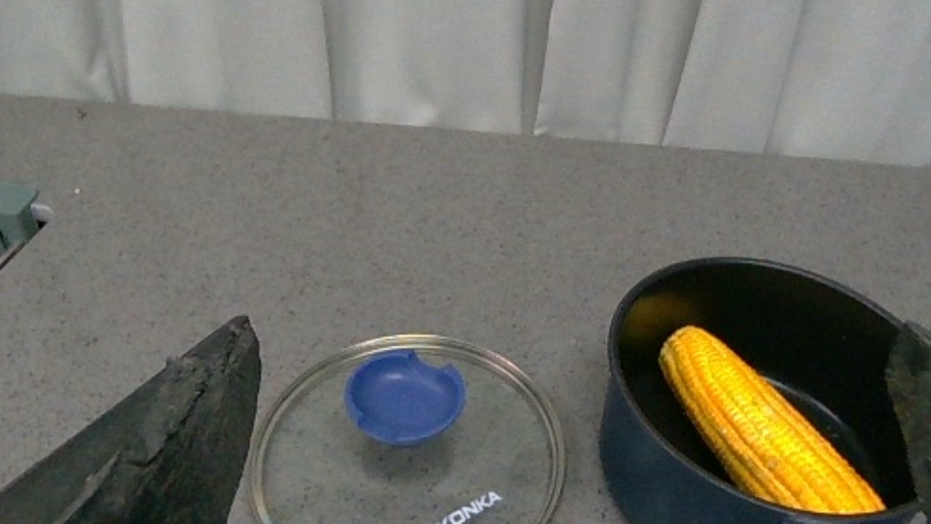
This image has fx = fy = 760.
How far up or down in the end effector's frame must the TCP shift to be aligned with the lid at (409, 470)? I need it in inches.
down by 10.1 inches

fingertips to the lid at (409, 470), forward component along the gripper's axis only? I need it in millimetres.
201 millimetres

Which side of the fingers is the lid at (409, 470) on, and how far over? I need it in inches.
left by 2.3 inches

